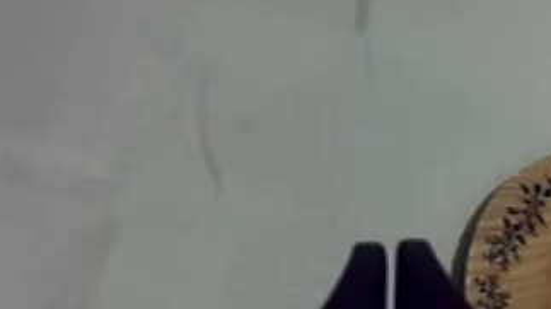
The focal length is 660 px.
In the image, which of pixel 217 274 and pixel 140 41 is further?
pixel 140 41

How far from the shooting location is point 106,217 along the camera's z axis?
346 millimetres

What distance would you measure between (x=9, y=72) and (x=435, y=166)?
28.3cm

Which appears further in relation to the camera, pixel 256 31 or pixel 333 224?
pixel 256 31

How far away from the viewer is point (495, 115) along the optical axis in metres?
0.445

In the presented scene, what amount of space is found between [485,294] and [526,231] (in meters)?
0.062

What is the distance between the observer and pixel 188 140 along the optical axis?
0.391 meters

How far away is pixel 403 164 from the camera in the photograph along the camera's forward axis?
400 mm

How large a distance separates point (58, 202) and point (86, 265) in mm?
43

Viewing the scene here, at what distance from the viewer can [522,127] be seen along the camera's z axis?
44.2 cm

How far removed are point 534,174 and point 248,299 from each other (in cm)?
20.4

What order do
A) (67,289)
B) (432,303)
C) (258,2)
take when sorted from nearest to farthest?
(432,303), (67,289), (258,2)

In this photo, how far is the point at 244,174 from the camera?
38.0 centimetres

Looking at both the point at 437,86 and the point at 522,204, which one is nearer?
the point at 522,204

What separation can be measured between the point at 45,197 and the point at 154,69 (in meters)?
0.123

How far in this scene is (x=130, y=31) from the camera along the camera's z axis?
452mm

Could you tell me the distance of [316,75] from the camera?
448 mm

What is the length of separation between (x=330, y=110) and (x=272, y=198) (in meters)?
0.086

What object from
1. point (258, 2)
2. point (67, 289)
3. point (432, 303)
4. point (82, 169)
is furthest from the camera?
point (258, 2)

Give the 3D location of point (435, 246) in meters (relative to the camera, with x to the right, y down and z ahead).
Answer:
(0.089, 0.052, 0.360)

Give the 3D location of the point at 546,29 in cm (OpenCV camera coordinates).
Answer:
(24.0, -11.2, 54.7)

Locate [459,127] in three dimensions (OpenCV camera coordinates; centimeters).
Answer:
(12.3, -1.8, 43.2)

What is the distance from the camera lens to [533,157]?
0.421 meters
